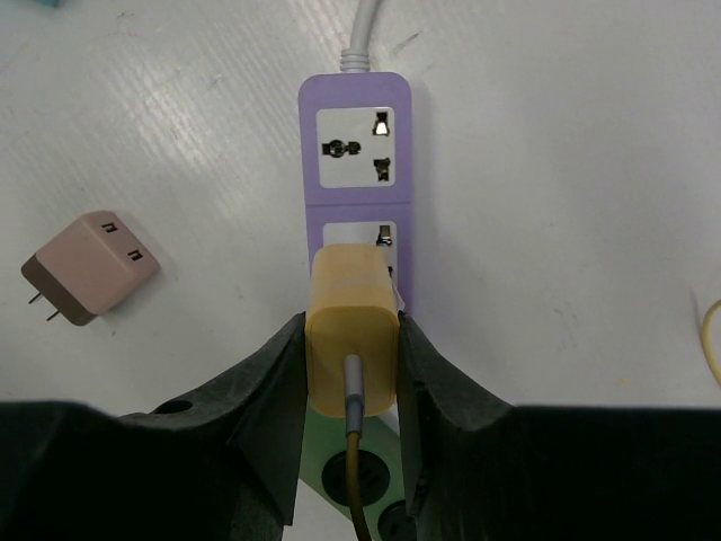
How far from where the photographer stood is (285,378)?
8.9cm

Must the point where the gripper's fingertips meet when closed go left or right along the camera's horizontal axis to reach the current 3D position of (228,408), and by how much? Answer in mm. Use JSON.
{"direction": "left", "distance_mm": 17}

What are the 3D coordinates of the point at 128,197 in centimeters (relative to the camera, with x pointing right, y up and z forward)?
(-12.3, 3.6, 22.5)

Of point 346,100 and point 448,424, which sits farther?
point 346,100

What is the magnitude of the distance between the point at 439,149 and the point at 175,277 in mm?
154

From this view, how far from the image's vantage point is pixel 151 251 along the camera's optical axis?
0.23m

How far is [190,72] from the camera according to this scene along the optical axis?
20.9cm

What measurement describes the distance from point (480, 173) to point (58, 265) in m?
0.21

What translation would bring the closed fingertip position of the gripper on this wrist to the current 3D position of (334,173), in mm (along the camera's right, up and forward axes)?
(-10, 60, 42)

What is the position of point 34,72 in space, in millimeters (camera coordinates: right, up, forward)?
(-160, 93, 209)

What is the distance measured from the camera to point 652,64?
208 mm

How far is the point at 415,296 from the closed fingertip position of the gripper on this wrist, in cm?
9.6

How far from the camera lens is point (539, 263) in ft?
0.77

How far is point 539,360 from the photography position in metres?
0.25

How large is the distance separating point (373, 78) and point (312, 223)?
0.217 ft

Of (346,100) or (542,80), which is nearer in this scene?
(346,100)

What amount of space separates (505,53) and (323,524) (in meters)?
0.21

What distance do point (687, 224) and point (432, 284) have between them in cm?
13.7

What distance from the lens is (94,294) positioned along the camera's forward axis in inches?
8.34

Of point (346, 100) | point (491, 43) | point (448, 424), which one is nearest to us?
point (448, 424)

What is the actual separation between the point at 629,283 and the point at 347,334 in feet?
0.61

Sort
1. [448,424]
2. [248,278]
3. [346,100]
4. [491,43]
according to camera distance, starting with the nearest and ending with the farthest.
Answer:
1. [448,424]
2. [346,100]
3. [491,43]
4. [248,278]

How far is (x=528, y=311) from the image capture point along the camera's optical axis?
243 millimetres

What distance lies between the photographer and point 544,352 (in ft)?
0.82

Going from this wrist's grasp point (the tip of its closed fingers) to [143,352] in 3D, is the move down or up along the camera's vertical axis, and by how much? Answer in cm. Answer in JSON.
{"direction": "down", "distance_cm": 2.9}

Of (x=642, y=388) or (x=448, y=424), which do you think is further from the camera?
(x=642, y=388)

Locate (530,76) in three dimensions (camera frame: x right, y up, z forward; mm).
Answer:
(77, 92, 210)
